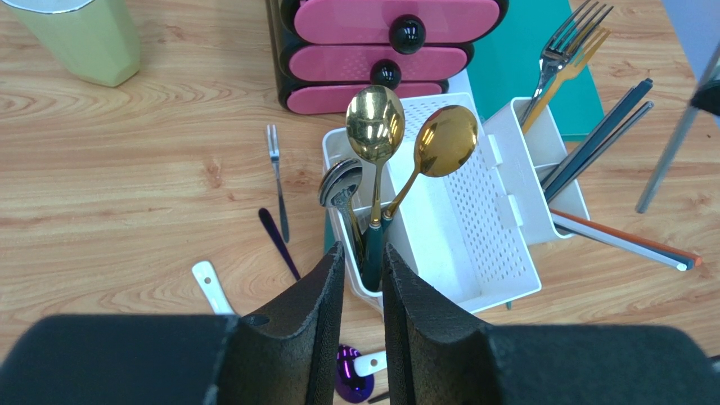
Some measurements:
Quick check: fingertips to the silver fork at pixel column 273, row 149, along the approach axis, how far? Projected onto the approach axis, the distance from the fingertips to the silver fork at pixel column 273, row 149 comes to 22.3 centimeters.
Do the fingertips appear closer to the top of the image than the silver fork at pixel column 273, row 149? No.
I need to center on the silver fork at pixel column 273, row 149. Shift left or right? The silver fork at pixel column 273, row 149 is positioned to the gripper's left.
